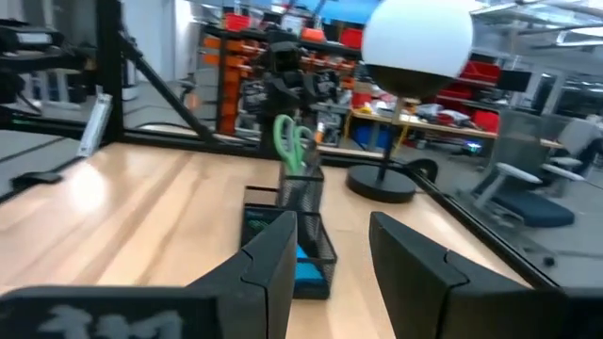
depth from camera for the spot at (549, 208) ~195 cm
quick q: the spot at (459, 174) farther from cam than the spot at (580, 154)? Yes
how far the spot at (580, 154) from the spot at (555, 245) ~84 cm
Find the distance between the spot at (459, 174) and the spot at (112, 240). ~401 cm
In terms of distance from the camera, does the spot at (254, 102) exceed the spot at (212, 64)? No
